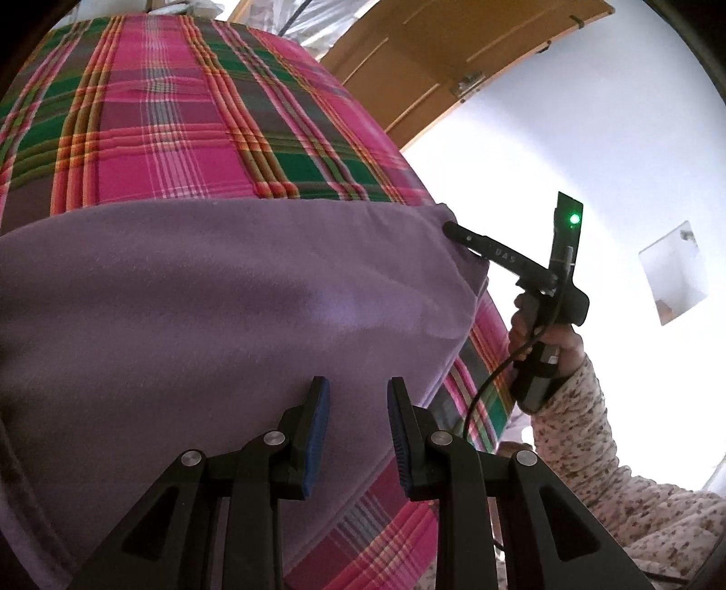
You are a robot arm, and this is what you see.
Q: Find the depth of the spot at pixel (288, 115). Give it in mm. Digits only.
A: 228
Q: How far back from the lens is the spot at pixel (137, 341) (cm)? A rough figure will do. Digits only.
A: 8
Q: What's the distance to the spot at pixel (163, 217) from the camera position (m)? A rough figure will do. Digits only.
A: 0.09
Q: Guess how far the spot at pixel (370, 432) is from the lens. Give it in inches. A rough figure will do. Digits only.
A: 5
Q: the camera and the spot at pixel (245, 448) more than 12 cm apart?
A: no
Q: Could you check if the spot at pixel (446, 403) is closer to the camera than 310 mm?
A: yes
